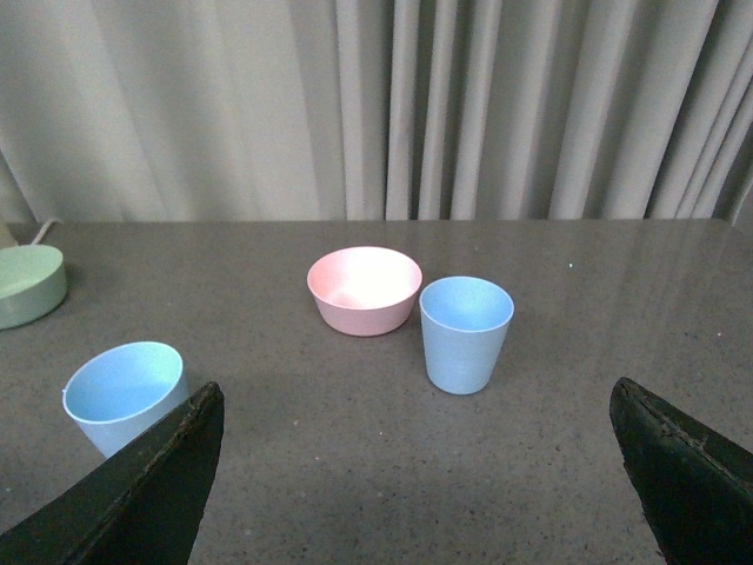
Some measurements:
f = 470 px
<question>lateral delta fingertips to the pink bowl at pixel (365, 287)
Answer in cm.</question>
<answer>Maybe 2.3 centimeters to the left.</answer>
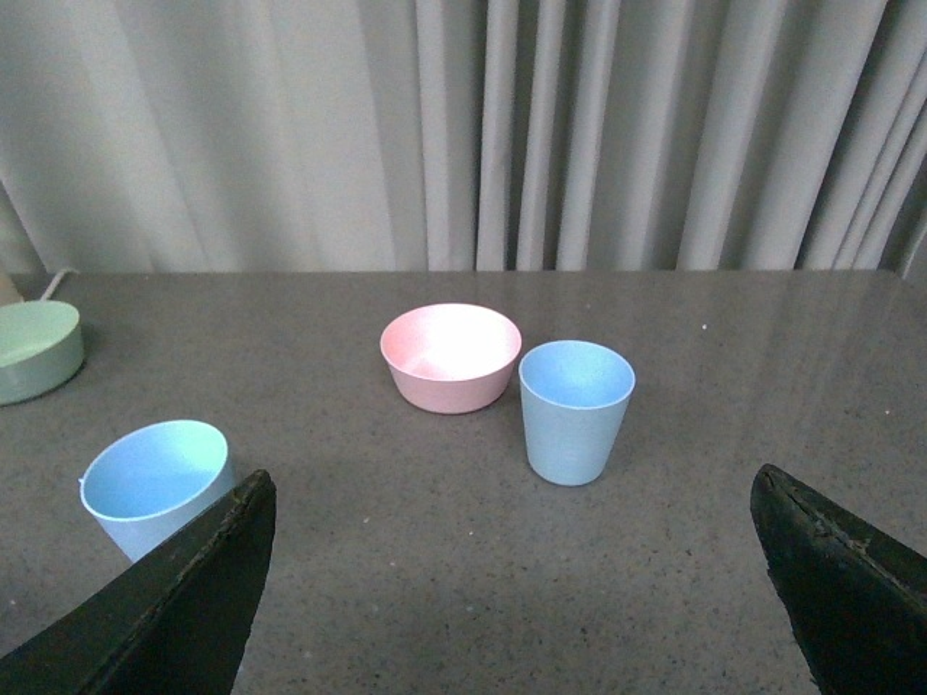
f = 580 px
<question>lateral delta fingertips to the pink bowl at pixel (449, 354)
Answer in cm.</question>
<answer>Maybe 2.3 centimeters to the left.</answer>
